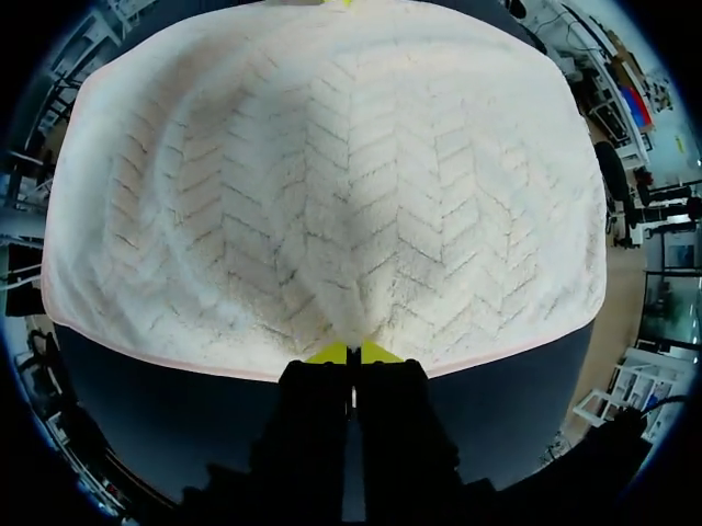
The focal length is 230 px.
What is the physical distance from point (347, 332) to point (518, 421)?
192 millimetres

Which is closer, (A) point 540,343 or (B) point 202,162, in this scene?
(B) point 202,162

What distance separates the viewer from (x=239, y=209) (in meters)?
0.106

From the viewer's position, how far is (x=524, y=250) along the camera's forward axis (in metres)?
0.120

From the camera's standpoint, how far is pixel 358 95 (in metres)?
0.107

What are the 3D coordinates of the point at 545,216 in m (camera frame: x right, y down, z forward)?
(0.135, -0.032, 0.122)

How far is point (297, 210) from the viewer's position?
108 millimetres

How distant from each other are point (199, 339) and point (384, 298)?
107 millimetres

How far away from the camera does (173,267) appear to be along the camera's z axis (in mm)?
102

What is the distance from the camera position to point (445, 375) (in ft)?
0.403

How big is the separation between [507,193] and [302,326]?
0.142 metres

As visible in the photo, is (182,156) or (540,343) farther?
(540,343)

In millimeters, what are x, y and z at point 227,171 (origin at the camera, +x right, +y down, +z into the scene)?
(-70, -49, 105)

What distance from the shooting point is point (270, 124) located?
0.105m

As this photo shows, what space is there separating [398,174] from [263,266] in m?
0.082

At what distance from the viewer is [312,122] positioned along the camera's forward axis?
0.107m

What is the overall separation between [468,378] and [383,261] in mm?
100

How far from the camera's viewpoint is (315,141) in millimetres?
107

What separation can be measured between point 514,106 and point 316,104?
0.151m

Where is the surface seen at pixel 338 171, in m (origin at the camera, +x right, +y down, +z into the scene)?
(-0.009, -0.044, 0.108)
